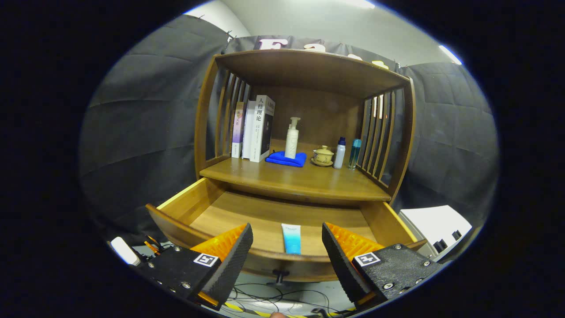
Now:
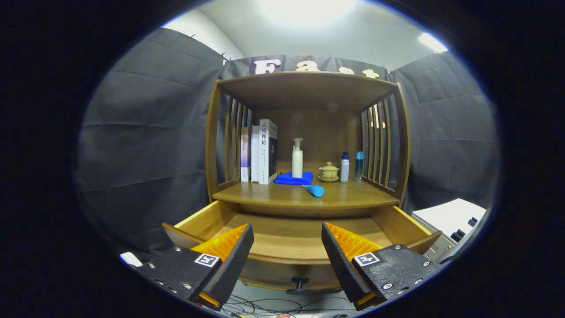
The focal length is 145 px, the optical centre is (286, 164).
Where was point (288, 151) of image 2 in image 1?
[284, 130]
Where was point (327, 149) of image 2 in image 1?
[324, 132]
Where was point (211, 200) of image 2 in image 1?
[198, 176]
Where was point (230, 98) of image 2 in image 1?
[228, 72]
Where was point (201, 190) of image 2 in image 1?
[189, 164]
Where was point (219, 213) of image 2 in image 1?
[205, 191]
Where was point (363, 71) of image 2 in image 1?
[373, 62]
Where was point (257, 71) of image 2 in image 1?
[261, 48]
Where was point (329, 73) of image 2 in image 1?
[337, 56]
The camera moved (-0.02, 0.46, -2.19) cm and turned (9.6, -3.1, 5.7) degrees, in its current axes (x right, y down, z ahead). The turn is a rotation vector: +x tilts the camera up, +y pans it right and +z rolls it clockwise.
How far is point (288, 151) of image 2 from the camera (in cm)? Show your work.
Match in image 1: (284, 130)
Lens distortion: too large to triangulate
Depth by eye: about 67.4 cm
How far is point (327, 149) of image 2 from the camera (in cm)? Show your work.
Match in image 1: (324, 132)
Lens distortion: too large to triangulate
Depth by eye: about 64.8 cm
